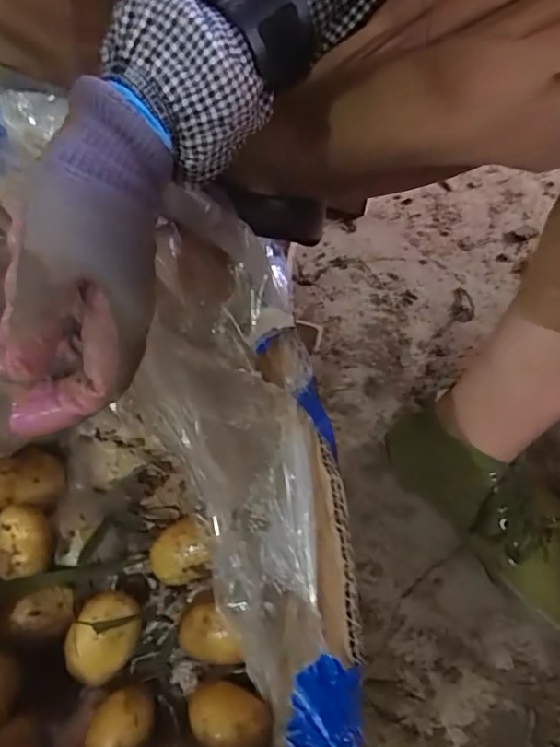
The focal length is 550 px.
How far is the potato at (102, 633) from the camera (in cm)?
44.0
